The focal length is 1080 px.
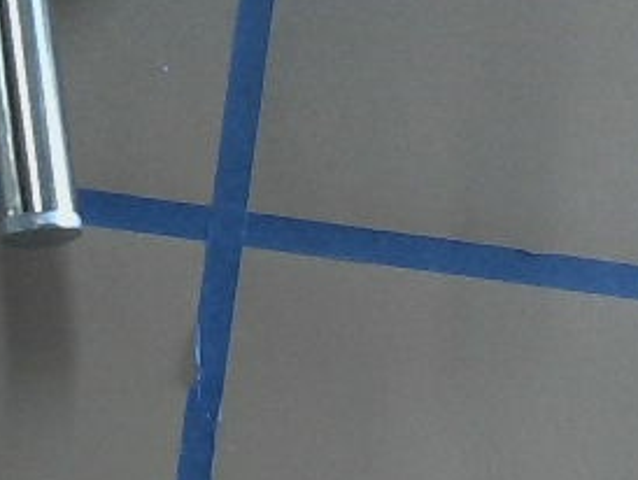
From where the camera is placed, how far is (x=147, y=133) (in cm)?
30.0

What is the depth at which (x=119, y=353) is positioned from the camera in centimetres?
29.2

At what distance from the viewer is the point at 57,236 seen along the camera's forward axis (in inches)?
9.53

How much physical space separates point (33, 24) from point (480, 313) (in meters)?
0.14

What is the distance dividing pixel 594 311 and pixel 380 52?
0.10 m

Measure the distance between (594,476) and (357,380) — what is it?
0.246 ft

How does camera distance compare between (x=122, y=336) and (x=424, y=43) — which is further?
(x=424, y=43)

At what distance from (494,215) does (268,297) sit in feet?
0.23

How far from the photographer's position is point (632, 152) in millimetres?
322

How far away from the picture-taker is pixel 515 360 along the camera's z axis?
0.31 meters

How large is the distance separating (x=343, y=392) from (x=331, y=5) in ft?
0.36

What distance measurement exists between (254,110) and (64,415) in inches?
3.93

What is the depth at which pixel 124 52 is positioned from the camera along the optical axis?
301 millimetres

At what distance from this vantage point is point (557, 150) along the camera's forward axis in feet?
1.04

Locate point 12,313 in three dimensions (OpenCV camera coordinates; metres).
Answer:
(-0.083, 0.020, 0.289)

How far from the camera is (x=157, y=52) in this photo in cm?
30.3

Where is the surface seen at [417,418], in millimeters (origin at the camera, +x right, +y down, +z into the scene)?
(28, 50, 303)

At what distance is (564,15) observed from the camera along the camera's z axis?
12.73 inches

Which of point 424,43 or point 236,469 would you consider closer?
point 236,469

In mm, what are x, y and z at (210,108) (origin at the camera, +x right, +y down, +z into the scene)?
(-30, -36, 304)
